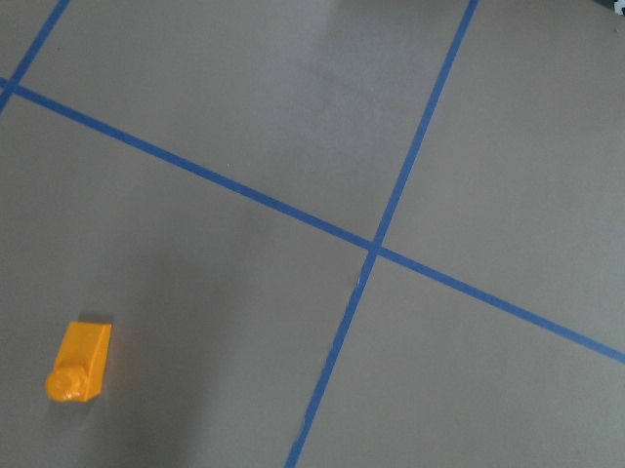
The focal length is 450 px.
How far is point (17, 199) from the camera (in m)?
0.433
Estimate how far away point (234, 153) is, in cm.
46.8
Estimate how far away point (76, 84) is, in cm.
45.8
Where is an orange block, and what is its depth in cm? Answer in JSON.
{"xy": [74, 380], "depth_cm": 36.7}
